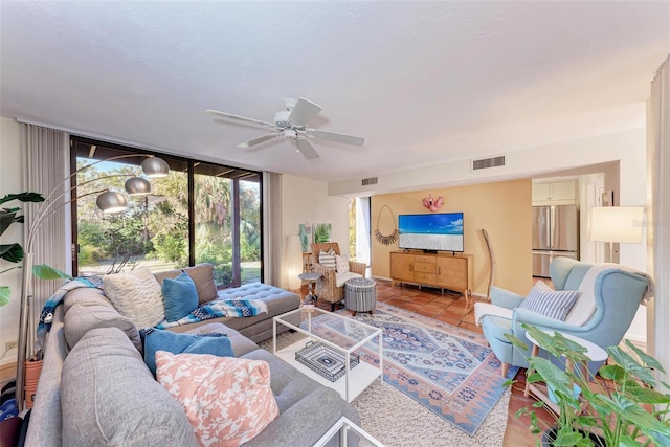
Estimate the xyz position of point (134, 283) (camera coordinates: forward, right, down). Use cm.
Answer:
(219, -181, 54)

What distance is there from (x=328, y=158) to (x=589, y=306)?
3108 millimetres

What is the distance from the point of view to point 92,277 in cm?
258

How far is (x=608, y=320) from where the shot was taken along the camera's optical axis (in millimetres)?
1683

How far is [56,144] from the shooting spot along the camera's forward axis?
2.52 metres

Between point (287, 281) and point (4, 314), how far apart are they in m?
3.23

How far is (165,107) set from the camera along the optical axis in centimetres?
207

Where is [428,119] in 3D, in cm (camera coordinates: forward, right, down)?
(233, 90, -99)

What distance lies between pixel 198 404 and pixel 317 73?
1.84 metres

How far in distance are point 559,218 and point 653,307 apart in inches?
171

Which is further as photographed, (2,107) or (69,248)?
(69,248)

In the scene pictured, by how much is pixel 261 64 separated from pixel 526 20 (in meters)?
1.45

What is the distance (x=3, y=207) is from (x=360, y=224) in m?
5.82

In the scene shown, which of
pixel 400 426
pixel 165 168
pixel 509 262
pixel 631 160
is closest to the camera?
pixel 400 426

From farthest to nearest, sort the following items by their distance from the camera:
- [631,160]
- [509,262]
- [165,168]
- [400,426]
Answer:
[509,262] → [631,160] → [165,168] → [400,426]

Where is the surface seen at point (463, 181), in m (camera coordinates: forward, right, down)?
(3.77, 1.99, -0.65)

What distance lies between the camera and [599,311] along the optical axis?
1.72 meters

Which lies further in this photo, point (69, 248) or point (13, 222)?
point (69, 248)

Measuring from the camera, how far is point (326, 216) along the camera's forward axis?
5516mm

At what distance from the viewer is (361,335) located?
284 centimetres

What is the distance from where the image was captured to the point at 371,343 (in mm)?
2646

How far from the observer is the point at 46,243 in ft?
8.03

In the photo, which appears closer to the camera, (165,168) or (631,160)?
(165,168)
